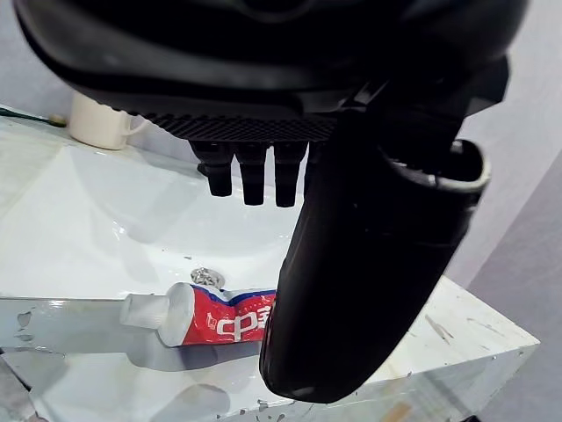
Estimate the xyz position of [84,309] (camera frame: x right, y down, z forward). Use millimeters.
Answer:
(-116, 48, 148)

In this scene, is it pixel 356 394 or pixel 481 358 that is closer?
pixel 356 394

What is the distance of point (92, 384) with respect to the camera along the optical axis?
4.60 inches

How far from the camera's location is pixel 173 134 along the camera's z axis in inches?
2.90

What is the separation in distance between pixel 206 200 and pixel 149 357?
34.6cm

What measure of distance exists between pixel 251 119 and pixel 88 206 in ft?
1.351

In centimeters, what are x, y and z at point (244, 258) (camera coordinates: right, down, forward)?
(-9.3, 6.5, 49.9)

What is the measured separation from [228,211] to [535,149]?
976 mm

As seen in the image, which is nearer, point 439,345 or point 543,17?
point 439,345

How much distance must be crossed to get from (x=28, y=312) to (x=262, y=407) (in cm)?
12.8

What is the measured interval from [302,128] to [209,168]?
78 mm

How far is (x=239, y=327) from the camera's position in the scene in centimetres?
15.4

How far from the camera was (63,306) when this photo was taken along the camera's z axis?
0.144m

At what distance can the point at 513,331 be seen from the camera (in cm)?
35.8

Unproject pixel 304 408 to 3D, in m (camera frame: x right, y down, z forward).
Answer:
(0.006, 0.107, 0.155)

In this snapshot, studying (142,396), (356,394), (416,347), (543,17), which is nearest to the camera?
(142,396)

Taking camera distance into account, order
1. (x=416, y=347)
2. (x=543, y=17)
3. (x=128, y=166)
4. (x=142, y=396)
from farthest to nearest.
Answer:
(x=543, y=17) > (x=128, y=166) > (x=416, y=347) > (x=142, y=396)

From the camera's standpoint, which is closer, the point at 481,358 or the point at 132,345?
the point at 132,345

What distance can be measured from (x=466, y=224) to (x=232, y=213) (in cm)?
46.3

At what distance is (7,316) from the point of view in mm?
127

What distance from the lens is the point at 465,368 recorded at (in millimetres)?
266

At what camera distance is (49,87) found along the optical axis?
37.7 cm

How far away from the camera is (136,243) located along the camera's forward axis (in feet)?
1.361
